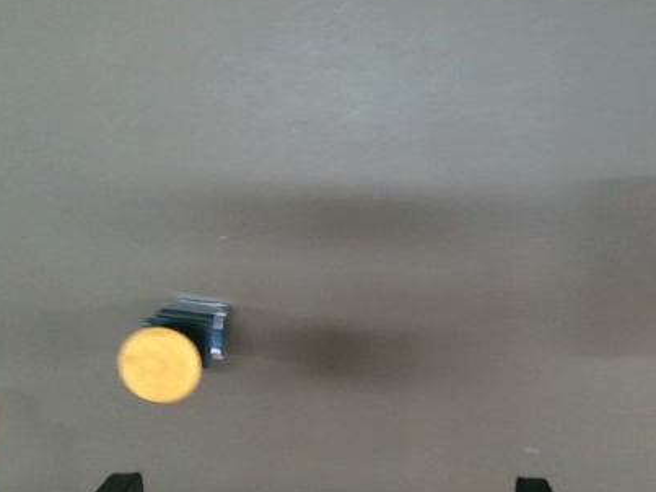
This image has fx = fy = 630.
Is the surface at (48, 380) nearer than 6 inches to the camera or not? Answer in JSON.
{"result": false}
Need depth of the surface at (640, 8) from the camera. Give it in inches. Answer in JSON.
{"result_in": 13.7}
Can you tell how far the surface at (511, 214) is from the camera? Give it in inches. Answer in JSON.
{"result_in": 14.6}
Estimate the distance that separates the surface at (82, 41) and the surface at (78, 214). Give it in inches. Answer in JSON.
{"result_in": 3.9}
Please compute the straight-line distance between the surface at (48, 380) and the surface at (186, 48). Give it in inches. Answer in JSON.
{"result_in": 8.7}
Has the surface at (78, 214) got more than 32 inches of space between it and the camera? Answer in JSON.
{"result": false}
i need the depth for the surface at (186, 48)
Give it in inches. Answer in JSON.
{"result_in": 14.4}
